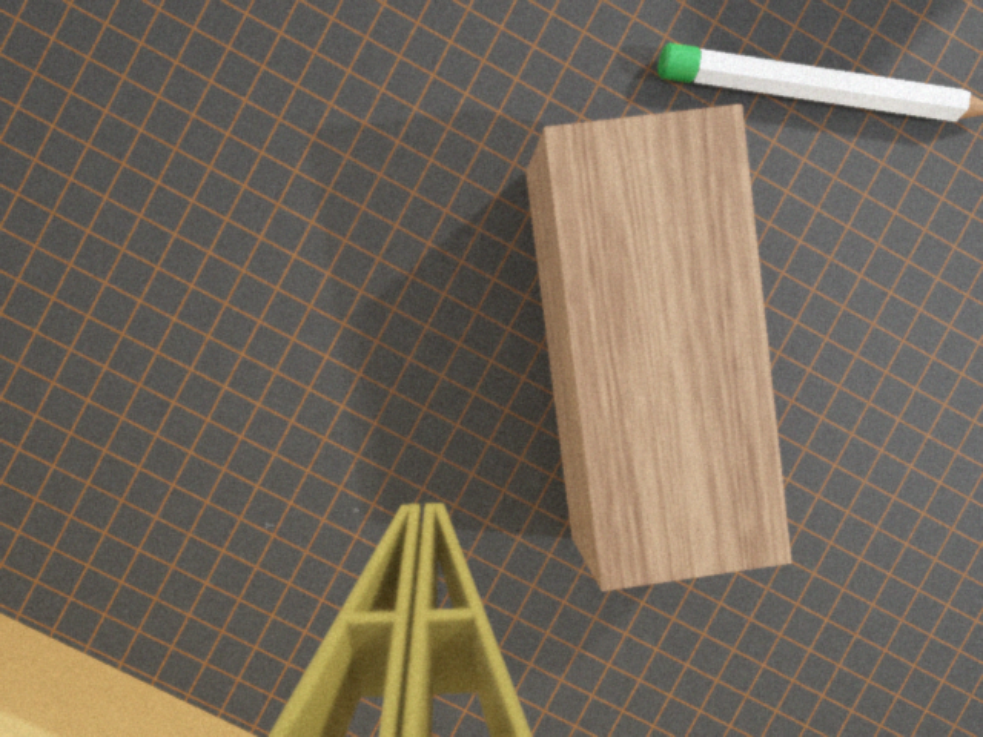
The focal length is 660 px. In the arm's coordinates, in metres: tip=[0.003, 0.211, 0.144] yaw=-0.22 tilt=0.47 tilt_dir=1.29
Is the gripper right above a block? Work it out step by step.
Block: at (659, 346)
Spot straight below the gripper: (440, 437)
Error right in the picture ≈ 0.059 m
Error up in the picture ≈ 0.030 m
Picture right, in the arm's axes = (cos(yaw), sin(yaw)) = (cos(-0.22), sin(-0.22)) = (0.976, -0.218)
Picture up, in the arm's axes = (-sin(yaw), cos(yaw)) = (0.218, 0.976)
Move = error right × picture right + error up × picture up = 0.059 × (0.976, -0.218) + 0.030 × (0.218, 0.976) = (0.064, 0.016) m
Target = tip + move = (0.003, 0.211) + (0.064, 0.016) = (0.067, 0.227) m
Distance to move = √(0.064² + 0.016²) = 0.066 m
Lined up (within 0.02 m)? 0.066 ≥ 0.02, so no
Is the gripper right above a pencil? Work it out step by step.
Pencil: at (816, 83)
Spot straight below the gripper: (440, 437)
Error right in the picture ≈ 0.121 m
Error up in the picture ≈ 0.109 m
Picture right, in the arm's axes = (cos(yaw), sin(yaw)) = (cos(-0.22), sin(-0.22)) = (0.976, -0.218)
Picture up, in the arm's axes = (-sin(yaw), cos(yaw)) = (0.218, 0.976)
Move = error right × picture right + error up × picture up = 0.121 × (0.976, -0.218) + 0.109 × (0.218, 0.976) = (0.142, 0.080) m
Target = tip + move = (0.003, 0.211) + (0.142, 0.080) = (0.145, 0.291) m
Distance to move = √(0.142² + 0.080²) = 0.163 m
Lined up (within 0.02 m)? 0.163 ≥ 0.02, so no
